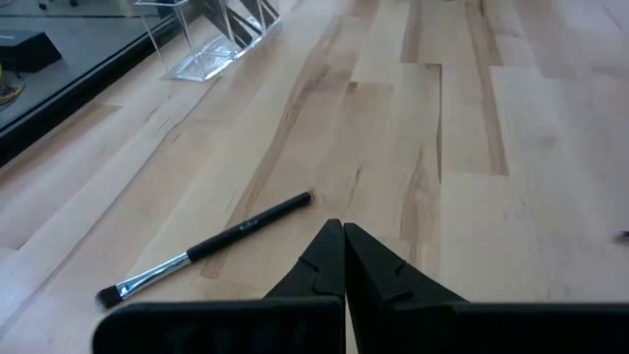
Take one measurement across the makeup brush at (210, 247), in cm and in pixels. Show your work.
Physical size ≈ 13.3 cm
Edge pixels: (98, 302), (310, 200)
Size in the image = √((310 - 98)² + (302 - 200)²) = 235 px
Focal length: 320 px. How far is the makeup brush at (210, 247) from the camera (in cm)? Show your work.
Depth = focal length · physical size / size in the image = 320 · 13.3 / 235 = 18.1 cm
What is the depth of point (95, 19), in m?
3.262
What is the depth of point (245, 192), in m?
0.226
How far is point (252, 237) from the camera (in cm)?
19.8
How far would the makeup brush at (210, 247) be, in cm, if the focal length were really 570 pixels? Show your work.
Depth = focal length · physical size / size in the image = 570 · 13.3 / 235 = 32.3 cm
